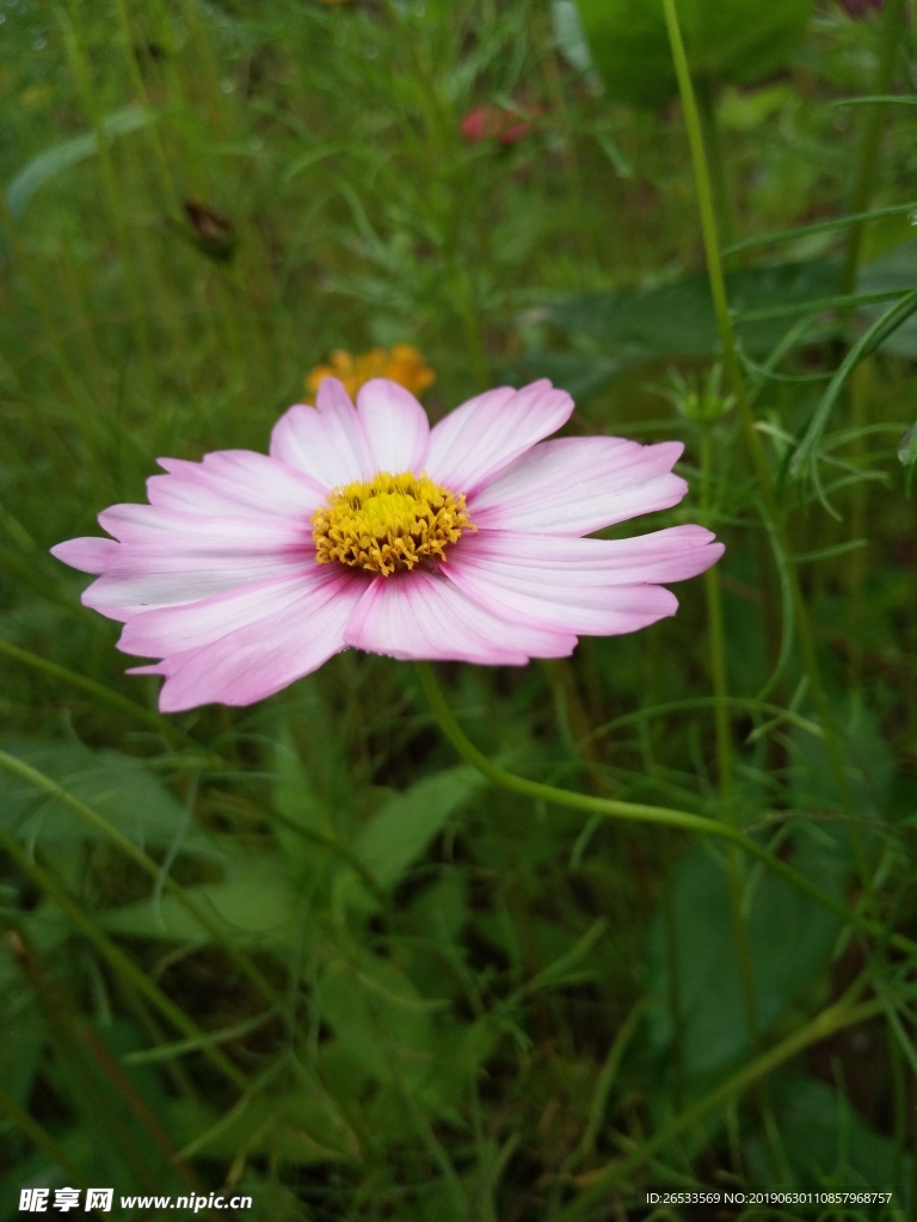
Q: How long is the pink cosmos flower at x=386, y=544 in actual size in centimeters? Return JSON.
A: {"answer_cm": 7.3}
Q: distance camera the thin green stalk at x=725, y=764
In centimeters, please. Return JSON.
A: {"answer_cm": 16.7}
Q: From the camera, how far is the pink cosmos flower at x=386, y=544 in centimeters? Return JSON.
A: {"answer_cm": 14.6}
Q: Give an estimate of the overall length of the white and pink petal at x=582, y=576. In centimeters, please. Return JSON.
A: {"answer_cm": 2.9}
